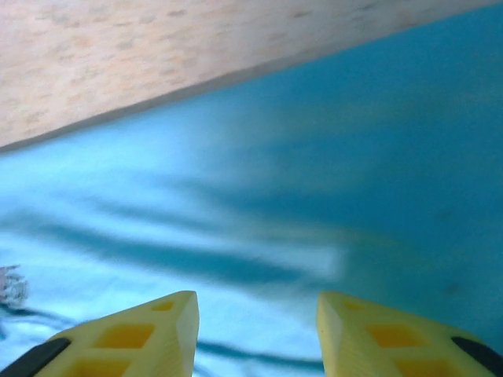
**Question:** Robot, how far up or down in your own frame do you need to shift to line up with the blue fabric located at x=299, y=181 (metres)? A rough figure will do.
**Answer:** Move 0.03 m up.

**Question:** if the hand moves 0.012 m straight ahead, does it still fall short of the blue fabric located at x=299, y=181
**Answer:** yes

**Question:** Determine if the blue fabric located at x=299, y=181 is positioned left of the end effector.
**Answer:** no

